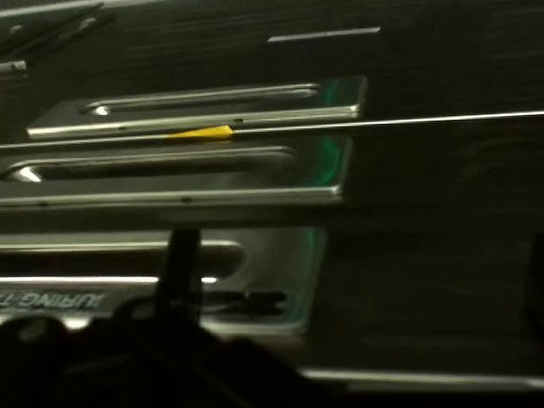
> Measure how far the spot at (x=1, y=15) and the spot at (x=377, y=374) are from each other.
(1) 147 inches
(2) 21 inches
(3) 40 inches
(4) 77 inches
(3)
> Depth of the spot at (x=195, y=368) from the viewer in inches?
4 inches
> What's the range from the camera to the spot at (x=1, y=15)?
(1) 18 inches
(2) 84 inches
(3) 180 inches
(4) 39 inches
(4)
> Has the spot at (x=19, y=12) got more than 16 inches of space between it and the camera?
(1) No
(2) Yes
(2)
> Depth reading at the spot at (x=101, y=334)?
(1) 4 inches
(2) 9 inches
(1)
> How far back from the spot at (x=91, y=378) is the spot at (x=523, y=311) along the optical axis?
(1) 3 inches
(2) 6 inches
(1)
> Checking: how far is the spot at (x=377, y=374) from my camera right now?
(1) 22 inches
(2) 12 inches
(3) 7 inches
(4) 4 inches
(3)
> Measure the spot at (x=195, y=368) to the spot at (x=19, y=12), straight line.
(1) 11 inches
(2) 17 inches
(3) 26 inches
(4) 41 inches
(4)
